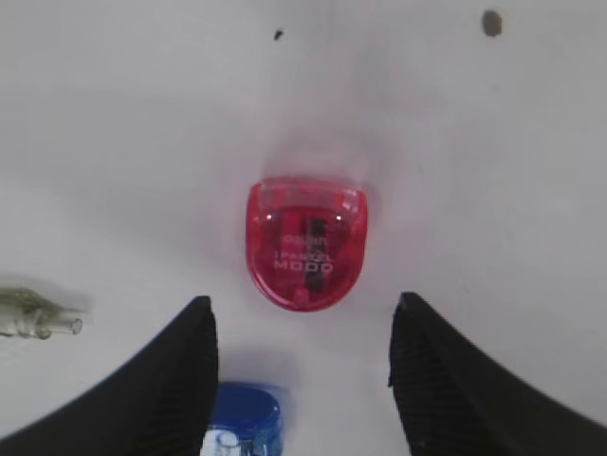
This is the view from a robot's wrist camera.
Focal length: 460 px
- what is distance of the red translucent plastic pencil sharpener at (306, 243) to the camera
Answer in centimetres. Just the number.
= 13.7
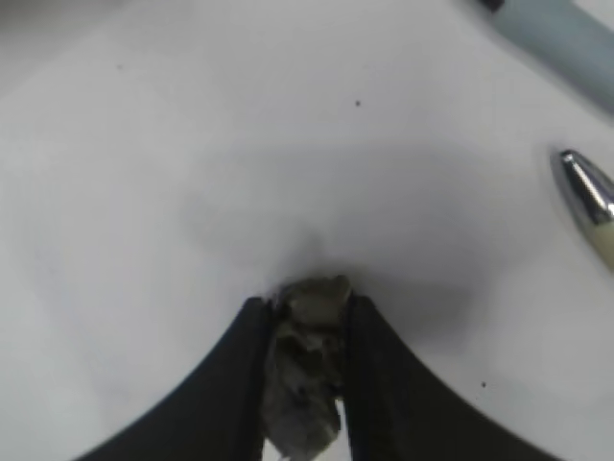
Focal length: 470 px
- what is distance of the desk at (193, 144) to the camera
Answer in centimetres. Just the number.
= 11.1
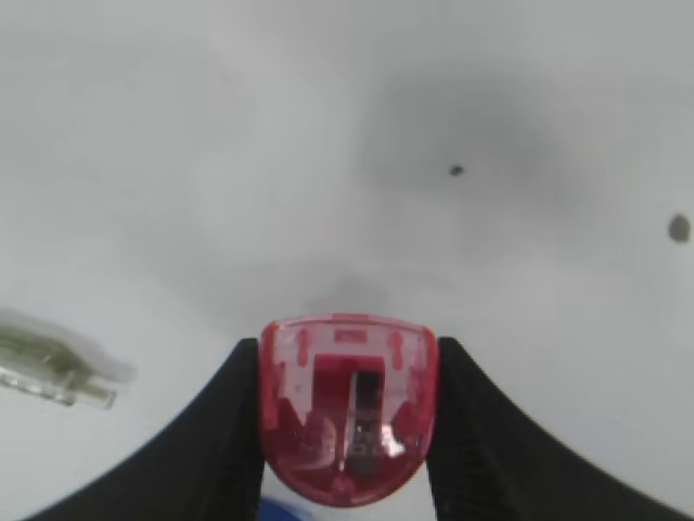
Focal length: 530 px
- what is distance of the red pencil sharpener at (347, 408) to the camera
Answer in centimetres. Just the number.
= 10.3
